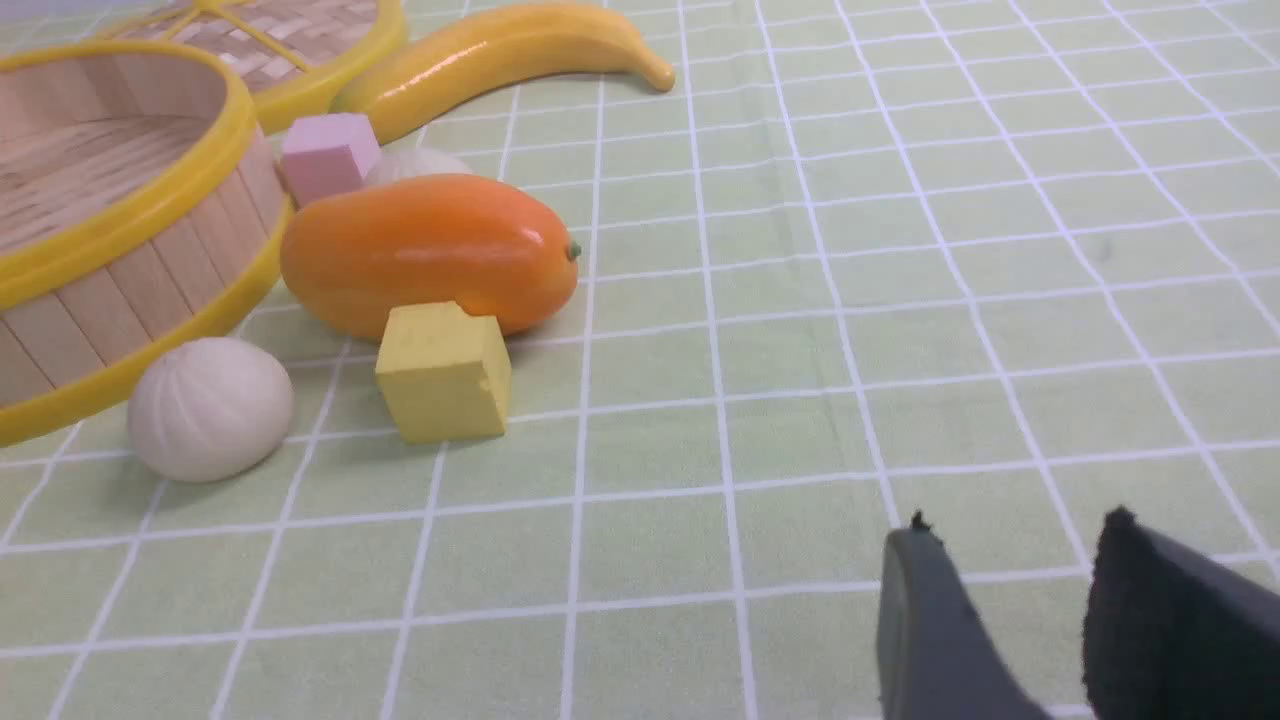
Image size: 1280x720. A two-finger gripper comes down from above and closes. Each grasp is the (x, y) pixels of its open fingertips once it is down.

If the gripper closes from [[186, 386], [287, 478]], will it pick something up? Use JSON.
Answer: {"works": true}

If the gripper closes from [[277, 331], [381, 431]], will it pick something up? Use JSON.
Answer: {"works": false, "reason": "slips"}

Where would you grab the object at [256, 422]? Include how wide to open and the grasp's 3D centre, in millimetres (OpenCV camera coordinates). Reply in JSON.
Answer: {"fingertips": [[117, 430], [328, 442]], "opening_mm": 81, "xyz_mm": [-150, 20, 311]}

